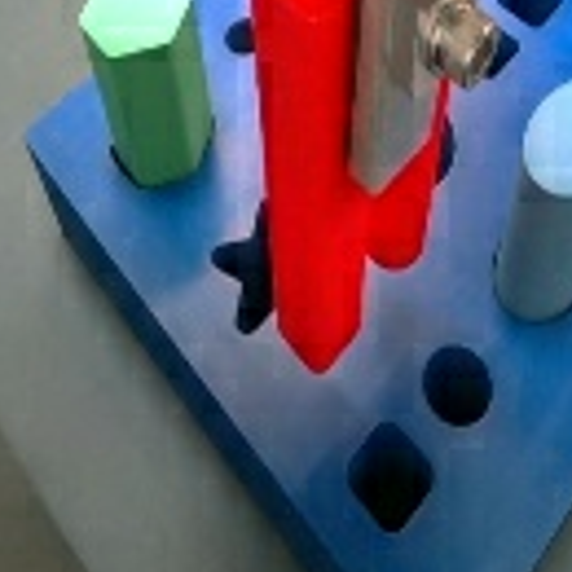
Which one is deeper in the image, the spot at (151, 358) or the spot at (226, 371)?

The spot at (151, 358).

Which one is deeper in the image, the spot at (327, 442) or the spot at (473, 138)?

The spot at (473, 138).

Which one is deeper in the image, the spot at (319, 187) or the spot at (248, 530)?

The spot at (248, 530).

